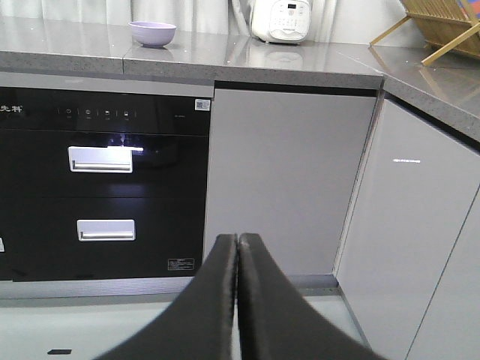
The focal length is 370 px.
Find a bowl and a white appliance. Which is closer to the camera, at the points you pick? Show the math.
Bowl: at (151, 34), depth ≈ 103.3 cm
White appliance: at (277, 20), depth ≈ 132.4 cm
Depths: 103.3 < 132.4
Closer to the camera: bowl
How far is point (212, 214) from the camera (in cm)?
116.8
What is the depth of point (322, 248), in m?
1.298
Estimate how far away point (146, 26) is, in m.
1.126
